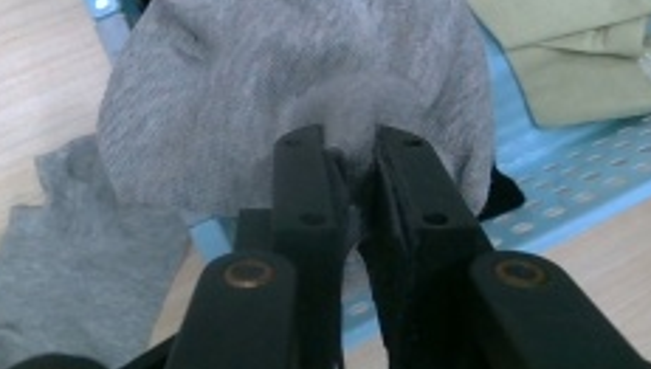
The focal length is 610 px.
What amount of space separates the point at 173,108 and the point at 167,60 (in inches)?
0.48

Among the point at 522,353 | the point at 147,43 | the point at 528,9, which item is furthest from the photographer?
the point at 528,9

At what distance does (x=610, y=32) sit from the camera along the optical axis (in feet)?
1.021

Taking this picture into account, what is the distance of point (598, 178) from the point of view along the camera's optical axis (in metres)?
0.274

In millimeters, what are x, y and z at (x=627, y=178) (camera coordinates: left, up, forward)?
(-125, 3, 263)

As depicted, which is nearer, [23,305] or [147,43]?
[147,43]

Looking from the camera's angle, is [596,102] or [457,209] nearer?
[457,209]

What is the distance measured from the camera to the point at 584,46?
12.37 inches

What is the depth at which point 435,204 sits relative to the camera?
84mm

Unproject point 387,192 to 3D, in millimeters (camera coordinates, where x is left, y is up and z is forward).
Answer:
(-9, -1, 91)

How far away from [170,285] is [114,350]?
4.0 cm

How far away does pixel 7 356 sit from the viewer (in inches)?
10.98

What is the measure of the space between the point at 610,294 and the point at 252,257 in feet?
1.071

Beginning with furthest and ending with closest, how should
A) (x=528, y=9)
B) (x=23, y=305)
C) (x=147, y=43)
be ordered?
1. (x=528, y=9)
2. (x=23, y=305)
3. (x=147, y=43)

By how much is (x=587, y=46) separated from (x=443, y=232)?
0.274 meters

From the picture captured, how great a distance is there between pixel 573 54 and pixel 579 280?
0.401 feet

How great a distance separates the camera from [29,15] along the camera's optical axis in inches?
10.67

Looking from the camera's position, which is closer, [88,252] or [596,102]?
[88,252]

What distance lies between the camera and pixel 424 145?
0.340 ft

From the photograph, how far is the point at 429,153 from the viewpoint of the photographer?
3.88 inches

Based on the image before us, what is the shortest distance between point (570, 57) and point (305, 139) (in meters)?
0.252

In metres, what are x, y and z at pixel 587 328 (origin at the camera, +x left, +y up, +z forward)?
(-0.026, -0.014, 0.064)

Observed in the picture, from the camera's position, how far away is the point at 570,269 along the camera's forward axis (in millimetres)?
343
